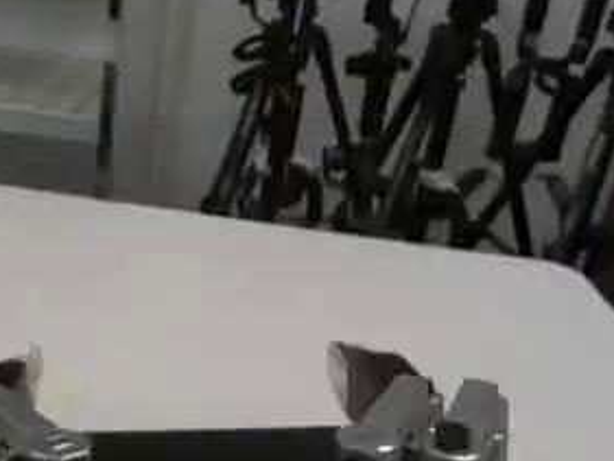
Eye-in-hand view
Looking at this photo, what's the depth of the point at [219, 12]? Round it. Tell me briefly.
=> I'd say 1.5 m.
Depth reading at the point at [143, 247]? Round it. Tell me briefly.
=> Depth: 0.5 m.
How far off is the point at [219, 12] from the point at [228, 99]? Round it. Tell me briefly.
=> About 0.2 m, straight-line.
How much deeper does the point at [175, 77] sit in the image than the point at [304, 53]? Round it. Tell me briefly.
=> The point at [175, 77] is farther by 0.5 m.
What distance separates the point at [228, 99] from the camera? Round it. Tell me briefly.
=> It's 1.5 m away.
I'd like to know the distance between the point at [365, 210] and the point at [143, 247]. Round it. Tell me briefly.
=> I'd say 0.7 m.
